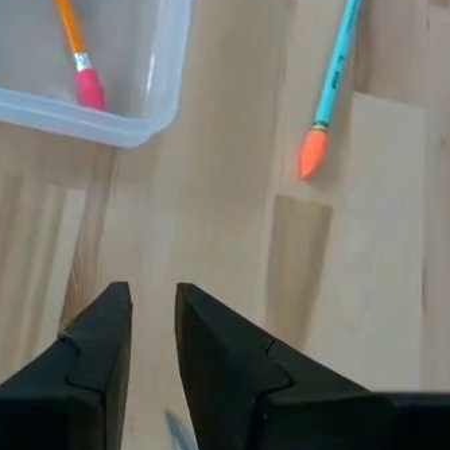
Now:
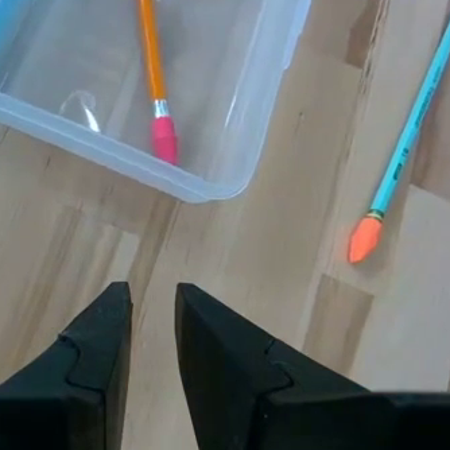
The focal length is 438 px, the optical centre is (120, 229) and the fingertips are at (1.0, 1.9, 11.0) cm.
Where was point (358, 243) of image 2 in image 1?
[308, 157]
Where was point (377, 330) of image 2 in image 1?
[341, 243]
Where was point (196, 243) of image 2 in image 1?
[142, 186]
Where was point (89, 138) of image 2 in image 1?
[18, 100]
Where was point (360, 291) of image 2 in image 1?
[317, 205]
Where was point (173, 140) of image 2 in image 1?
[99, 89]
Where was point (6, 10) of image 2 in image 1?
out of view
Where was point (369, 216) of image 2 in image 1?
[315, 128]
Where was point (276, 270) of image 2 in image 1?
[228, 199]
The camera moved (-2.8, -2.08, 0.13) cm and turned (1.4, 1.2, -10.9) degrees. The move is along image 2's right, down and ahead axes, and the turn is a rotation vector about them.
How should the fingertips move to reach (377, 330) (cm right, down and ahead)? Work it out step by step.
In image 1: (341, 243)
Lens distortion: small
Without the rotation = (341, 243) rotated by (-1.4, -1.2, 10.9) degrees = (323, 294)
Disparity in x = 323 - 377 = -54 px
Pixels from centre = 323 - 120 = 203 px
Depth = (focal length × move right - pixels from centre × move ahead) / disparity = (438 × (-2.8) - 203 × 0.13) / (-54) = (-1226.4 - 26.39) / (-54) = -1252.79 / (-54) = 23.2 cm
Right of the camera ≈ 13.8 cm
Down from the camera ≈ 5.5 cm
Offset = (right, down, depth) - fingertips = (13.8, 5.5, 23.2) - (1.0, 1.9, 11.0) = (12.8, 3.6, 12.2) cm
Would closing now pinch that exact spot? no
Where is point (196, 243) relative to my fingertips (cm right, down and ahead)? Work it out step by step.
In image 1: (142, 186)
Lens distortion: small
Without the rotation = (142, 186) rotated by (-1.4, -1.2, 10.9) degrees = (140, 201)
Disparity in x = 140 - 196 = -56 px
Pixels from centre = 140 - 120 = 20 px
Depth = (focal length × move right - pixels from centre × move ahead) / disparity = (438 × (-2.8) - 20 × 0.13) / (-56) = (-1226.4 - 2.6) / (-56) = -1229 / (-56) = 21.9 cm
Right of the camera = (x - centre x) × depth / focal length = (196 - 120) × 21.9 / 438 = 3.8 cm
Down from the camera = (y - centre y) × depth / focal length = (243 - 229) × 21.9 / 438 = 0.7 cm
Offset = (right, down, depth) - fingertips = (3.8, 0.7, 21.9) - (1.0, 1.9, 11.0) = (2.8, -1.2, 10.9) cm
Would closing now pinch that exact spot? no
